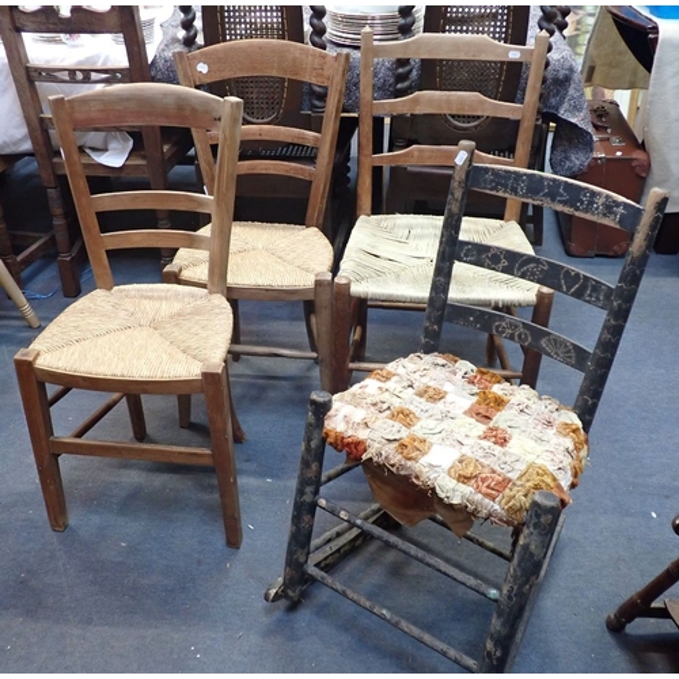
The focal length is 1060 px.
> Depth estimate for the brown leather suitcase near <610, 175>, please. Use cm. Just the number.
304.4
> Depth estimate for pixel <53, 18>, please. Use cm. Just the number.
242.0
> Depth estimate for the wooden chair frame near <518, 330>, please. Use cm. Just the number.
184.1
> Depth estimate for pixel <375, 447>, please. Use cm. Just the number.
167.0
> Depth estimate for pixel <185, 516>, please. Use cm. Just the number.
212.8
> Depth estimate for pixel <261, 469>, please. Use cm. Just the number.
225.1
